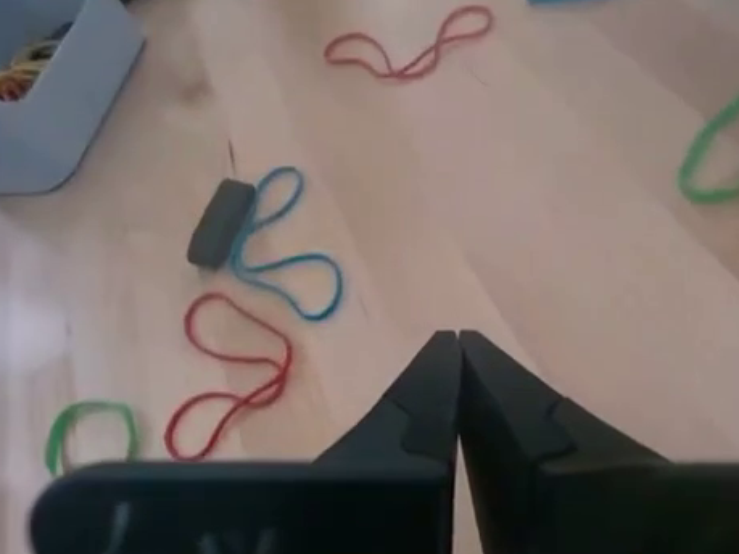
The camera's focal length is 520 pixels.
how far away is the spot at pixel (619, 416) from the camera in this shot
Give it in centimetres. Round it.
20 centimetres
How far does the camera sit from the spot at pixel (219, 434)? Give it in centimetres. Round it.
27 centimetres
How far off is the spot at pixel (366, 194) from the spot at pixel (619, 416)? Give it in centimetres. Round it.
18 centimetres
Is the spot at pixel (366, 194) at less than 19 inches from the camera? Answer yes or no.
yes
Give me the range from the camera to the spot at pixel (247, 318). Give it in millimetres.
297 millimetres
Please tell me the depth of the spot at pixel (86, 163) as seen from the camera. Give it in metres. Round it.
0.43 metres
